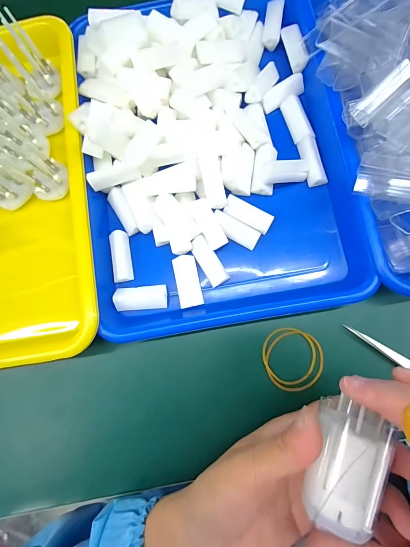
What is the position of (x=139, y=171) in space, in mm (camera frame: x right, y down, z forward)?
(-61, -95, 272)

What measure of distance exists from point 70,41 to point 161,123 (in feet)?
0.447

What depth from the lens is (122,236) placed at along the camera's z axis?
10.60 inches

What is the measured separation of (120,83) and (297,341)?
0.931ft

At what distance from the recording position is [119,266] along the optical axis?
0.267 metres

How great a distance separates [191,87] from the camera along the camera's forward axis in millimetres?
278

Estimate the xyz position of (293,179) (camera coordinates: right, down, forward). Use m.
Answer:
(0.084, -0.089, 0.277)

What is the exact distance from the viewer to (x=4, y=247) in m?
0.330

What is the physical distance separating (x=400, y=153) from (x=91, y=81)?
291 millimetres

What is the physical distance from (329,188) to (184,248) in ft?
0.488

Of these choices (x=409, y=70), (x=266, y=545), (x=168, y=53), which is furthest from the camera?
(x=168, y=53)

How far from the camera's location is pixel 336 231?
267 millimetres

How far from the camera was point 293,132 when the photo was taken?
0.926 feet

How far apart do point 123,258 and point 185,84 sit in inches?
6.93

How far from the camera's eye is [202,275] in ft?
0.878

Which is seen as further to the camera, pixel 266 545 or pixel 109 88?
pixel 109 88

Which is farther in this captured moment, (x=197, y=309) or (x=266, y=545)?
(x=197, y=309)

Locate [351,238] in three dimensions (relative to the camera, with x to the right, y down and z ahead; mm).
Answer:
(130, -31, 257)

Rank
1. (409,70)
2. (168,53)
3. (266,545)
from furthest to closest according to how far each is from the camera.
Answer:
(168,53) > (409,70) > (266,545)

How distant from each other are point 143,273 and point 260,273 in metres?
0.108

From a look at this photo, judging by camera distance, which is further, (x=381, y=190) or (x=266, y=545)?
(x=381, y=190)

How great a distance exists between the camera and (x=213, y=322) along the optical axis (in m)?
0.270

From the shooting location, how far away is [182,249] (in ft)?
0.861
